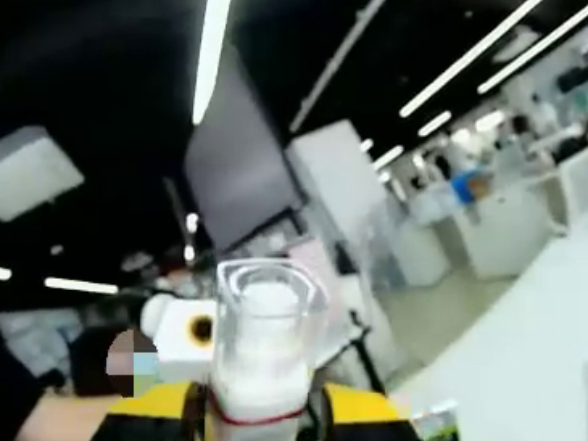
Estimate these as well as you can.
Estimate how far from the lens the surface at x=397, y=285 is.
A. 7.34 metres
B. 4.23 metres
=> B
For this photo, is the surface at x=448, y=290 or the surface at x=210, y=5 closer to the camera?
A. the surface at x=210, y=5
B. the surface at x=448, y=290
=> A
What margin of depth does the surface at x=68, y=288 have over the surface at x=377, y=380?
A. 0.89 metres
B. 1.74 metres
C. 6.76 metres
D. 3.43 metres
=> D
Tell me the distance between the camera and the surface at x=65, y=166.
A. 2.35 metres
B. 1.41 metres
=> A
